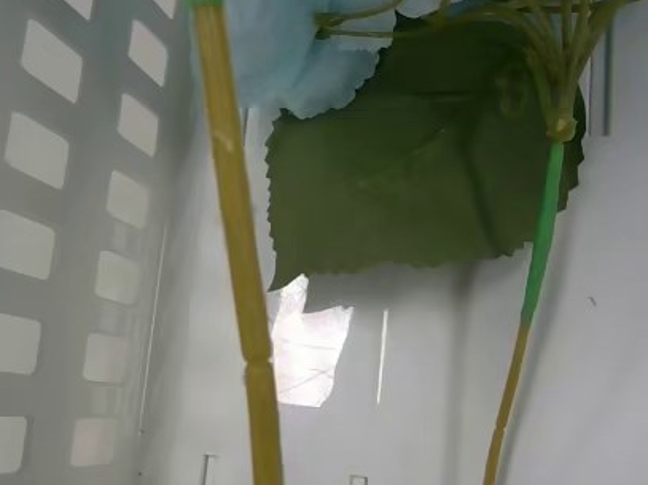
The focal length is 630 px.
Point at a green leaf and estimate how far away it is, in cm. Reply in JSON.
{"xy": [452, 143], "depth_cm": 17.1}
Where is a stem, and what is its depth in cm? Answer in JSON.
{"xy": [545, 225], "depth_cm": 16.9}
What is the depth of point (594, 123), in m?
0.178
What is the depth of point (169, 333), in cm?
21.0
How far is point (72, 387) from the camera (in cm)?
17.8
